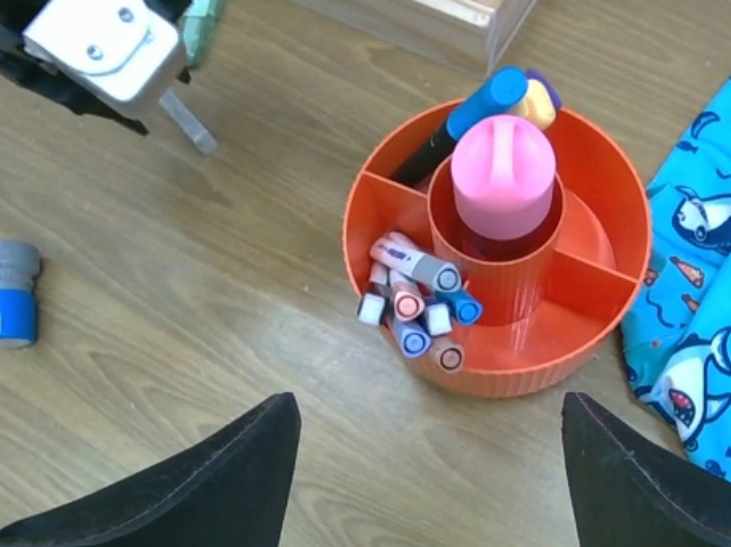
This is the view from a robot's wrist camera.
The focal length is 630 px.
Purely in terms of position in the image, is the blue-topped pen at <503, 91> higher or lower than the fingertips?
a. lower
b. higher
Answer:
b
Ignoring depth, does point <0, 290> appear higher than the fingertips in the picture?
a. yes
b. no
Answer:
a
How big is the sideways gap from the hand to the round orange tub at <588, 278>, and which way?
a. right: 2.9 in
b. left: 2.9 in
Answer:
a
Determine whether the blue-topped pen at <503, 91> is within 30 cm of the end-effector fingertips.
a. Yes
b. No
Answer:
a
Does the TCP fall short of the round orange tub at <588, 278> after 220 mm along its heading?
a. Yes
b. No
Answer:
b
